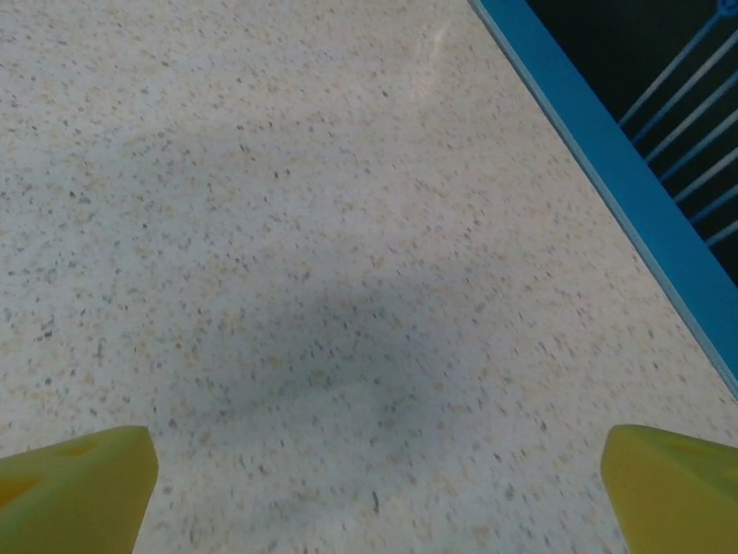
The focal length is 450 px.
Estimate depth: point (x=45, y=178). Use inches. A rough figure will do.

9 inches

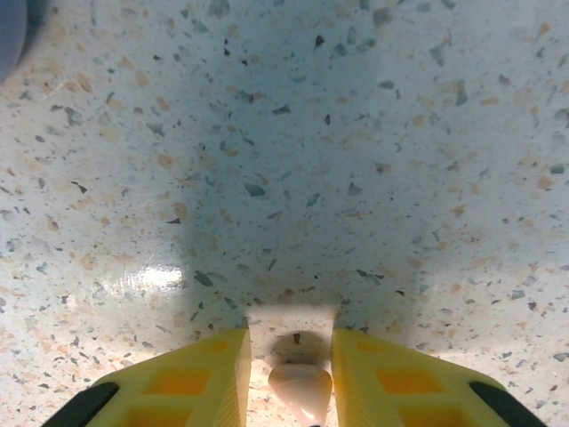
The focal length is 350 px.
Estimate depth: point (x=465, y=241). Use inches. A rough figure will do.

3 inches

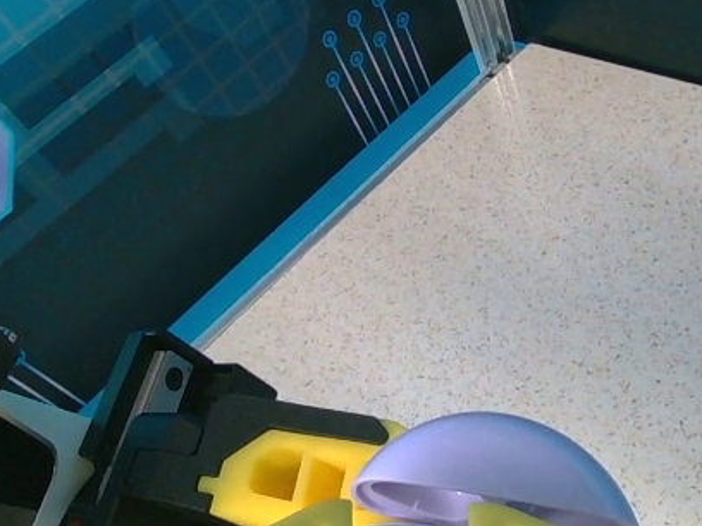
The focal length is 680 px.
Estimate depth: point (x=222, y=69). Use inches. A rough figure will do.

26 inches

